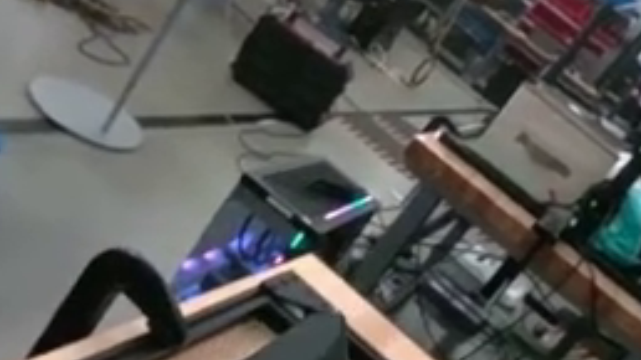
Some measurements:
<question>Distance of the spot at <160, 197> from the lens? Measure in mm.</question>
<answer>About 2673 mm.</answer>
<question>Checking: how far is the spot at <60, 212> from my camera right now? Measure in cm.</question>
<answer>About 230.0 cm.</answer>
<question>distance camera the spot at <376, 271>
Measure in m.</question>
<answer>About 1.851 m.</answer>
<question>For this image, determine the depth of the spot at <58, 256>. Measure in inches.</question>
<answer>About 83.5 in.</answer>
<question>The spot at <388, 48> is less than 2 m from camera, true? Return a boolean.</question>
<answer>False</answer>
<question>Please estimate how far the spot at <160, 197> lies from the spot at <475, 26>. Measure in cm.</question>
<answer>About 293.5 cm.</answer>
